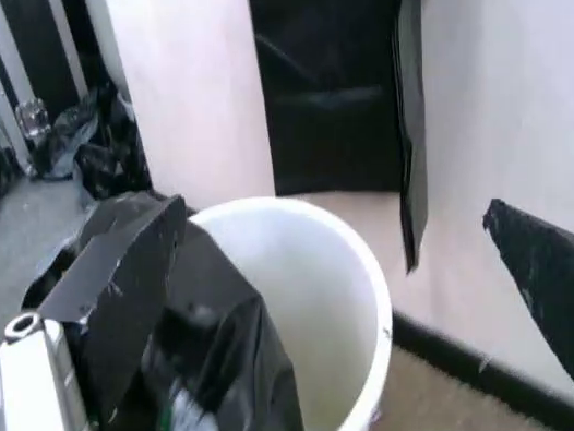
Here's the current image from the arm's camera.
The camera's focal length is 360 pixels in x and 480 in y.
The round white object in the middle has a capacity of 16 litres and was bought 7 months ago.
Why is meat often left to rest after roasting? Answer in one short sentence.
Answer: Resting helps the meat keep its juices when it is cut.
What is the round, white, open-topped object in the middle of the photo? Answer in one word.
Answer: Bin
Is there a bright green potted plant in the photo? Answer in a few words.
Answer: No, there isn't.
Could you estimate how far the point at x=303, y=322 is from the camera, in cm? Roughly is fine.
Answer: 43
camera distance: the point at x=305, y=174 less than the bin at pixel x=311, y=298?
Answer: no
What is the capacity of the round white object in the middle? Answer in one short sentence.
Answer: Its capacity is 16 litres.
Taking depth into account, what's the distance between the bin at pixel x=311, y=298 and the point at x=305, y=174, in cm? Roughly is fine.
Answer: 14
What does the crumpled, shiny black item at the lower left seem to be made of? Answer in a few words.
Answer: Thin black plastic
